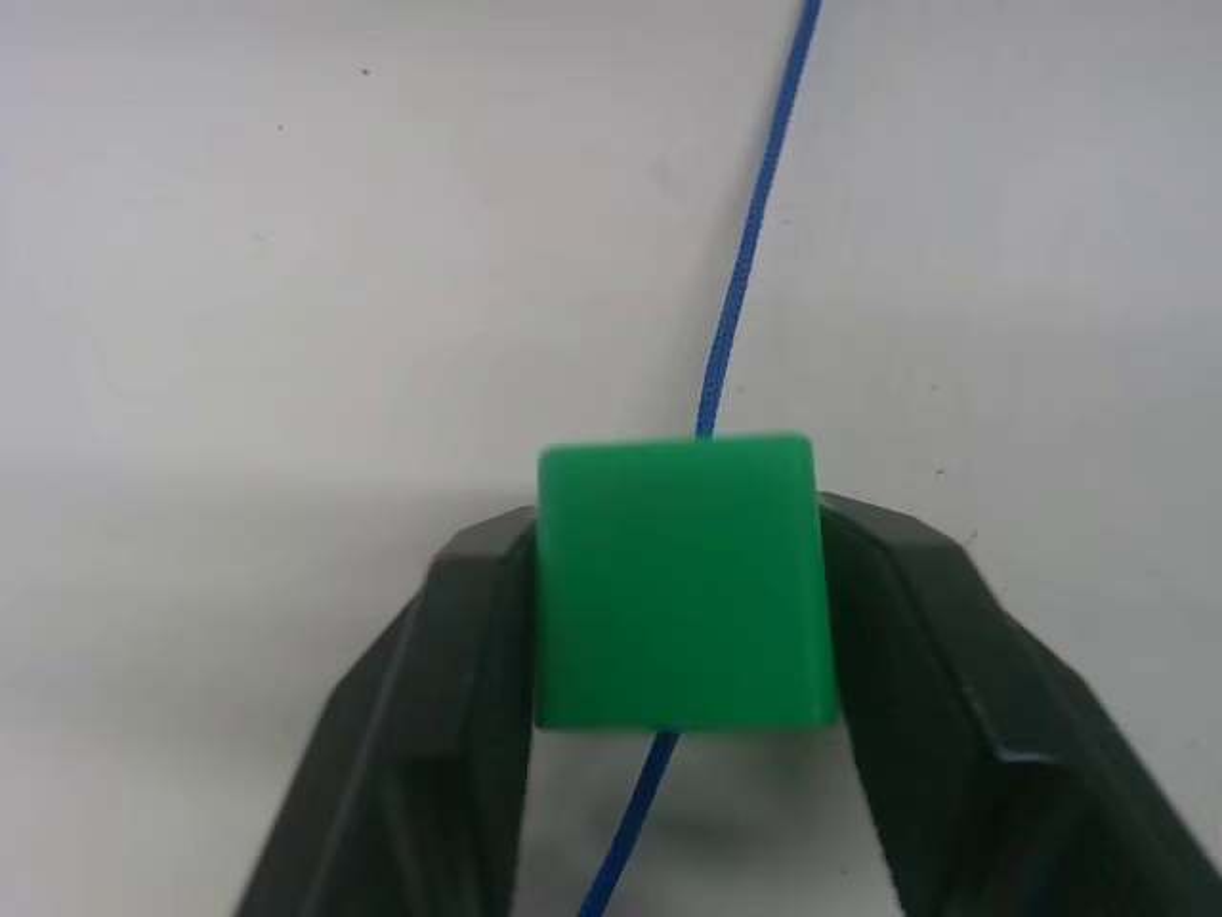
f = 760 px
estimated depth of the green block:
0.08 m
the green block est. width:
0.03 m
